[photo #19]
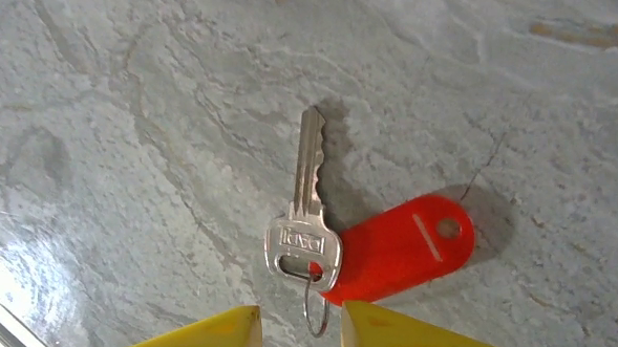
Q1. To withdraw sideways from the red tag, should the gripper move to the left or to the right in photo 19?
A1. Left

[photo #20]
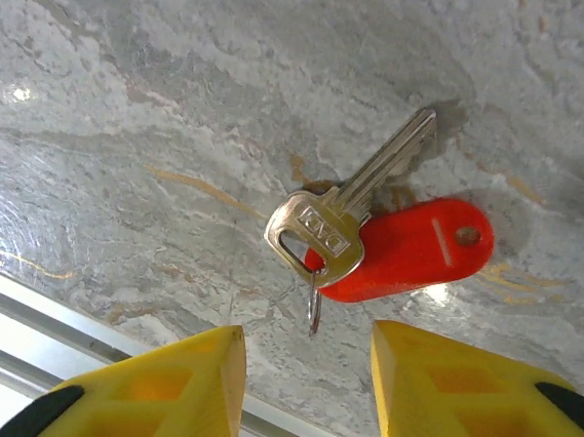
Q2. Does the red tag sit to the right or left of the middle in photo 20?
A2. Right

